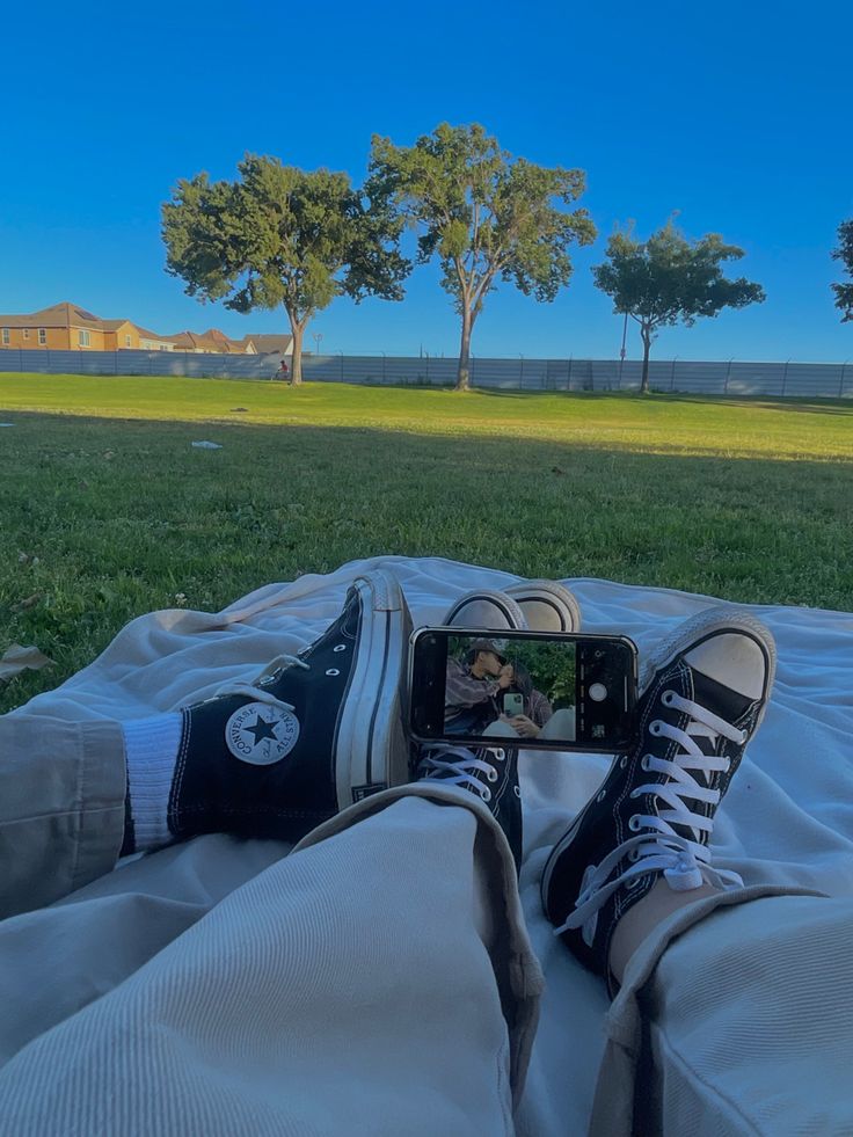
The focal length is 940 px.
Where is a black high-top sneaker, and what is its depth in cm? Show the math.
Position in the image: (663, 781)
Opposite edges: (573, 952), (750, 618)
Apparent span = sqrt((750 - 573)^2 + (952 - 618)^2) = 378 px
Physical span: about 26.2 cm
Depth = focal length * physical span / apparent span = 940 * 26.2 / 378 = 65.2 cm
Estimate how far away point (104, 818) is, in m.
0.581
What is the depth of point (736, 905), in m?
0.474
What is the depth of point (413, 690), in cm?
66.0
